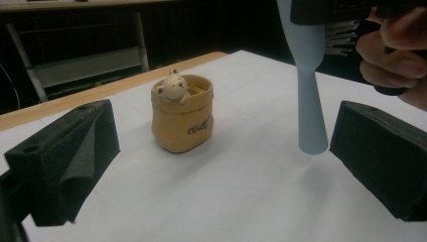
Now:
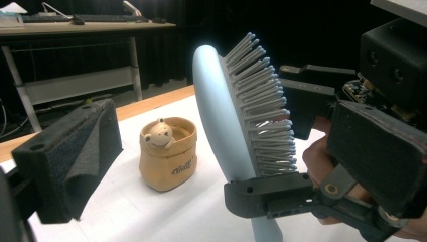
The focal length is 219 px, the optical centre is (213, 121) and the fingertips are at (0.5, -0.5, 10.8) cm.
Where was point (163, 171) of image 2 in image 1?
[178, 130]
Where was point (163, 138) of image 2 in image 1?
[177, 90]
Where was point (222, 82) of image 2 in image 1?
out of view
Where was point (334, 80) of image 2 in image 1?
out of view
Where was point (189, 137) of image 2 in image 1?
[206, 92]
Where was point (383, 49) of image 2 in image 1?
out of view
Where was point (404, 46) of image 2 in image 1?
out of view
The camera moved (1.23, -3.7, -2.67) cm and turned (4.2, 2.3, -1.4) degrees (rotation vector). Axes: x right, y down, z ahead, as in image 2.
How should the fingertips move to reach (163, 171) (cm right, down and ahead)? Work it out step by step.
In image 1: (178, 130)
Lens distortion: small
Without the rotation = (178, 130) rotated by (-4.2, -2.3, 1.4) degrees = (168, 145)
Parallax in y = 145 - 171 = -26 px
Pixels from centre = 145 - 121 = 24 px
Depth = (focal length * move down - pixels from centre * move ahead) / parallax = (219 * (-3.7) - 24 * (-2.67)) / (-26) = (-810.3 - (-64.08)) / (-26) = -746.22 / (-26) = 28.7 cm
Right of the camera = (x - centre x) * depth / focal length = (163 - 213) * 28.7 / 219 = -6.6 cm
Down from the camera = (y - centre y) * depth / focal length = (171 - 121) * 28.7 / 219 = 6.6 cm
From the fingertips = (right, down, depth) - fingertips = (-6.6, 6.6, 28.7) - (0.5, -0.5, 10.8) = (-7.1, 7.1, 17.9) cm
Is that point where the fingertips would close? no
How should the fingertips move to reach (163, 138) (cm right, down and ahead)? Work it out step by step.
In image 1: (177, 90)
Lens distortion: small
Without the rotation = (177, 90) rotated by (-4.2, -2.3, 1.4) degrees = (169, 105)
Parallax in y = 105 - 138 = -33 px
Pixels from centre = 105 - 121 = -16 px
Depth = (focal length * move down - pixels from centre * move ahead) / parallax = (219 * (-3.7) - (-16) * (-2.67)) / (-33) = (-810.3 - 42.72) / (-33) = -853.02 / (-33) = 25.8 cm
Right of the camera = (x - centre x) * depth / focal length = (163 - 213) * 25.8 / 219 = -5.9 cm
Down from the camera = (y - centre y) * depth / focal length = (138 - 121) * 25.8 / 219 = 2.0 cm
From the fingertips = (right, down, depth) - fingertips = (-5.9, 2.0, 25.8) - (0.5, -0.5, 10.8) = (-6.4, 2.5, 15.0) cm
Is that point where the fingertips would close? no
